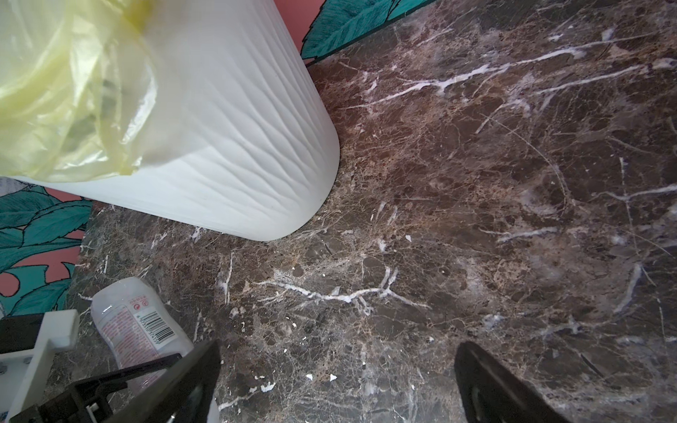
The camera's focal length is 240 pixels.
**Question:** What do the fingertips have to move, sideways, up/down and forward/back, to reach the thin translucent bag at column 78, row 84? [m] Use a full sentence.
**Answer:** Your fingertips get to the thin translucent bag at column 78, row 84 if you move the hand 0.109 m left, 0.090 m up and 0.049 m forward.

